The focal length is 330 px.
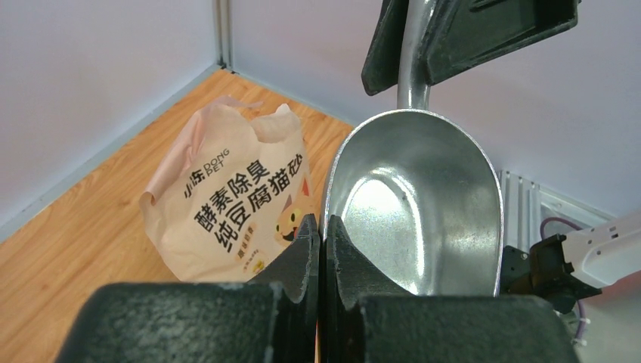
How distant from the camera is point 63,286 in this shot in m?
0.44

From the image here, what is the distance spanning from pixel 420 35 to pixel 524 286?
0.51 m

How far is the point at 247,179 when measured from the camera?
35.7cm

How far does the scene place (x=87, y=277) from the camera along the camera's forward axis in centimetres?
44.9

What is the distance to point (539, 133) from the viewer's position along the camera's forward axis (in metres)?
0.67

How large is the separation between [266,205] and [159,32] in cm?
45.3

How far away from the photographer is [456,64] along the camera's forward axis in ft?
0.46

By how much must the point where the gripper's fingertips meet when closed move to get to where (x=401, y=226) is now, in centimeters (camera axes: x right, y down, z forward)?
(3.9, 0.4, 1.5)

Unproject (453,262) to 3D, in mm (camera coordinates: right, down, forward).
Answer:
(61, 37, 155)

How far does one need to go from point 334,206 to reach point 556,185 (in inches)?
30.66

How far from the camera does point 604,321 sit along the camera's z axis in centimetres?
55.8

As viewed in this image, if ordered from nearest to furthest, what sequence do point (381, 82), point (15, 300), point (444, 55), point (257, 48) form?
point (444, 55), point (381, 82), point (15, 300), point (257, 48)

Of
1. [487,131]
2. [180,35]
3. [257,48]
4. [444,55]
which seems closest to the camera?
[444,55]

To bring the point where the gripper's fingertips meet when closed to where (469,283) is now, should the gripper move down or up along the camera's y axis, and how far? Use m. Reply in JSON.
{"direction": "down", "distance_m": 0.027}

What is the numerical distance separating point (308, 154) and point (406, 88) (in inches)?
20.91

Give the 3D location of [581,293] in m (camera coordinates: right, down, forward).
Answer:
(0.347, 0.148, 0.440)

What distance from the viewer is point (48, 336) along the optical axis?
401mm

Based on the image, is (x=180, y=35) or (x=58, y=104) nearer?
(x=58, y=104)

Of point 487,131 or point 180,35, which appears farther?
point 487,131

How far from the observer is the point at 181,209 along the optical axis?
28.8cm

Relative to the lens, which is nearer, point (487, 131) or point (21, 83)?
point (21, 83)

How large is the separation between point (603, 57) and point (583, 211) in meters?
0.35

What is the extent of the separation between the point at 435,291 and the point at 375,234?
4.0 centimetres

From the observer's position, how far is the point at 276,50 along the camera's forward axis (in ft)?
2.50

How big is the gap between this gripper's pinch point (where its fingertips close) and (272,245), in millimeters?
265

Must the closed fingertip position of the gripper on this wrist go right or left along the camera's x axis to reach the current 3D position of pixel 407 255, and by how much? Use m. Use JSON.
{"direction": "right", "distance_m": 0.042}

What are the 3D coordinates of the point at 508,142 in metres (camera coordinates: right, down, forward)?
(0.396, -0.091, 0.707)
